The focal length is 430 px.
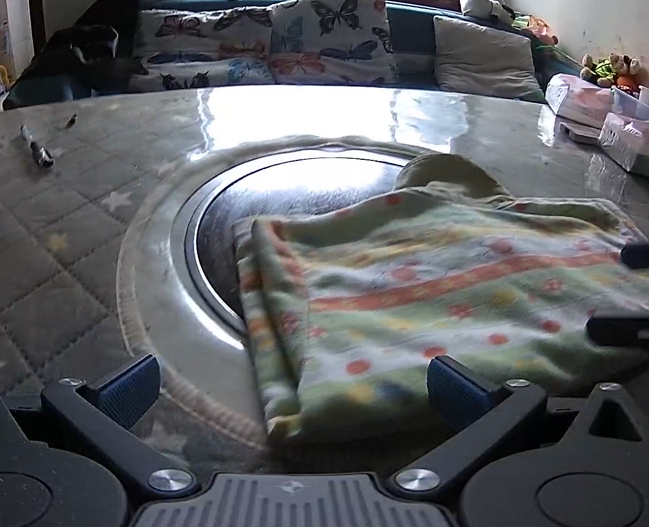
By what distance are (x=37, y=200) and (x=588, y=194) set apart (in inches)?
19.90

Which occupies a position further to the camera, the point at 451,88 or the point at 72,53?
the point at 451,88

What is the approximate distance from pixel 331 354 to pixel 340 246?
3.77 inches

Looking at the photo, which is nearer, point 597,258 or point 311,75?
point 597,258

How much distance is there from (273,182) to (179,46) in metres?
1.593

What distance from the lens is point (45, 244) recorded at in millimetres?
236

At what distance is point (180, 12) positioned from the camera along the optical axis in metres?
1.529

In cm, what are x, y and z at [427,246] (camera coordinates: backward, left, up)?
(-24.4, -6.0, 1.0)

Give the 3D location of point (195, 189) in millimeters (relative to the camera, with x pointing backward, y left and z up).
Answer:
(-305, 96, 56)

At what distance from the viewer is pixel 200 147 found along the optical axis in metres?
0.363

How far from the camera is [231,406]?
16.9cm

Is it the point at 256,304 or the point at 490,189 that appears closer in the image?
the point at 256,304

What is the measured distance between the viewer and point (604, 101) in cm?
55.3

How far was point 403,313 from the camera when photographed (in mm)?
204

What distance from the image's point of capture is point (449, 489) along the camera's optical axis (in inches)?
2.47

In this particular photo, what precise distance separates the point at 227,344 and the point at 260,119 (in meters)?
0.297

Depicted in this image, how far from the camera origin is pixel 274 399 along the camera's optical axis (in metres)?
0.167

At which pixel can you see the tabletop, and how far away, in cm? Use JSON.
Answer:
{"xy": [5, 225], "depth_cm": 24.6}
